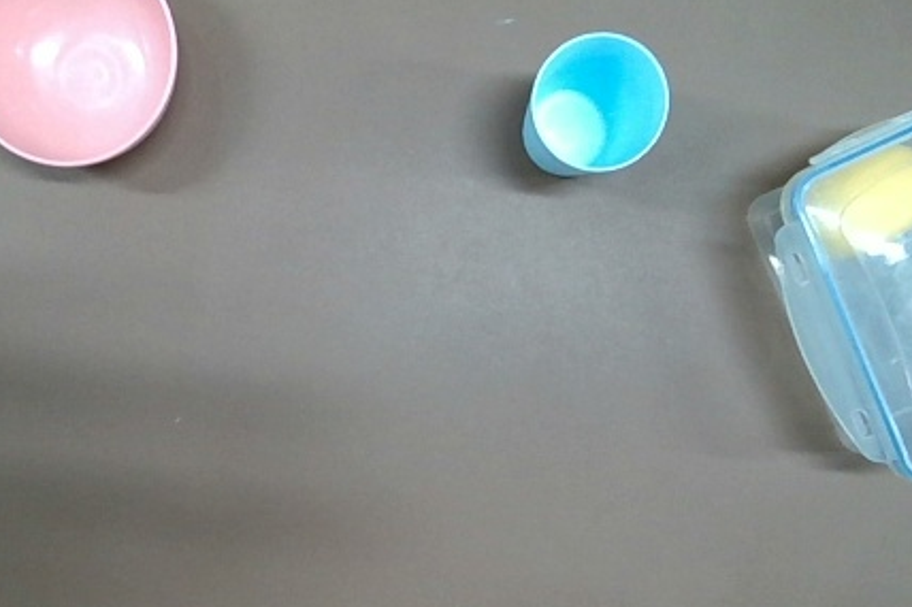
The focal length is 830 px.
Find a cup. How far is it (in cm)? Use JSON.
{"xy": [601, 96], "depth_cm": 52.4}
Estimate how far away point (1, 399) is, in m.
0.57
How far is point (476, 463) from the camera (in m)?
0.56
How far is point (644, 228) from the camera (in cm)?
54.7
